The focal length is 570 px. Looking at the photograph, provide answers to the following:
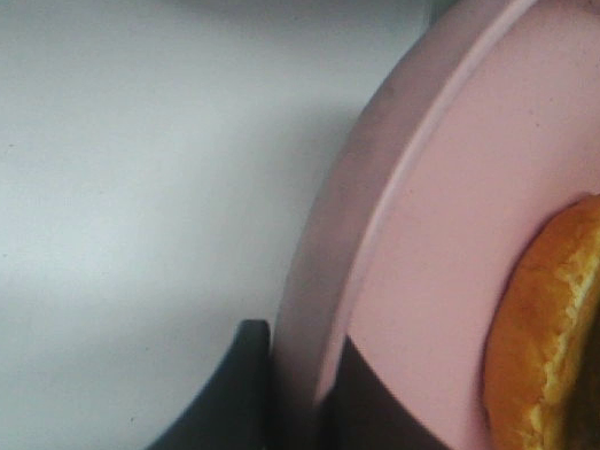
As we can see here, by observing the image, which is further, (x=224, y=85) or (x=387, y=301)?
(x=224, y=85)

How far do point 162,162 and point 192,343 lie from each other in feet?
0.233

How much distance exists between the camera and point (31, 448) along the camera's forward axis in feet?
0.627

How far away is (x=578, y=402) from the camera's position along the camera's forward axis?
0.145 m

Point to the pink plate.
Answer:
(421,188)

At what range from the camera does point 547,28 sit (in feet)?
0.449

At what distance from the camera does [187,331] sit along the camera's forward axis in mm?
221

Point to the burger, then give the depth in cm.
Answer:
[570, 350], 14.5 cm

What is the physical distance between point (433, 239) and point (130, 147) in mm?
116

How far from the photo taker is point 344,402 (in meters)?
0.085

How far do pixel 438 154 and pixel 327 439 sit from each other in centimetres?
7.4

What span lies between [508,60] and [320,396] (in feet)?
0.299

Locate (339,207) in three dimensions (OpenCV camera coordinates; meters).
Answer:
(0.006, -0.003, 0.093)

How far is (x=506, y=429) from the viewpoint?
0.152 metres

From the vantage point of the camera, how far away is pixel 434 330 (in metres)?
0.144

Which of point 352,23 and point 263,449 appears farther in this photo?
point 352,23

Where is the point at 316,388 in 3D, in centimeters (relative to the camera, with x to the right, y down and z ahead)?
(0.2, 2.4, 8.6)

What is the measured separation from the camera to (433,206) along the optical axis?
0.447 ft

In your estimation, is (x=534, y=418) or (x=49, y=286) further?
(x=49, y=286)
